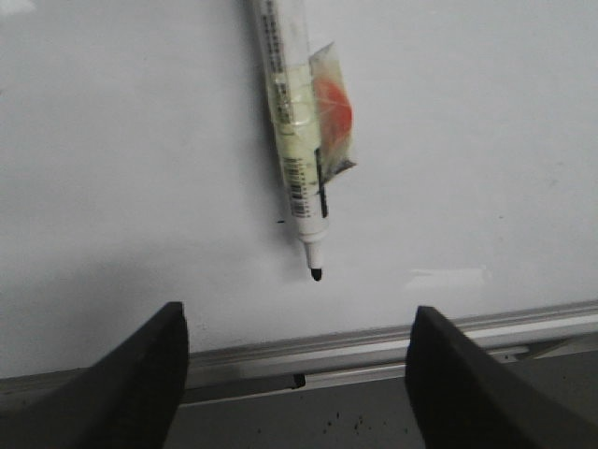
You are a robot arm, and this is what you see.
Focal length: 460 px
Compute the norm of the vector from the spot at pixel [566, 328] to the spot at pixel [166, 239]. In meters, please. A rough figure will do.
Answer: 0.20
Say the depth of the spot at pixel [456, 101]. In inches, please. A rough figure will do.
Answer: 7
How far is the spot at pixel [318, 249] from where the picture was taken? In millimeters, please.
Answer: 183
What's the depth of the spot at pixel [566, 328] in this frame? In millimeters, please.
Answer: 236
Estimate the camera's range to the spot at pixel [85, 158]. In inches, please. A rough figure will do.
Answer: 7
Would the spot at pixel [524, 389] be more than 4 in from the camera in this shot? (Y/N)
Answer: N
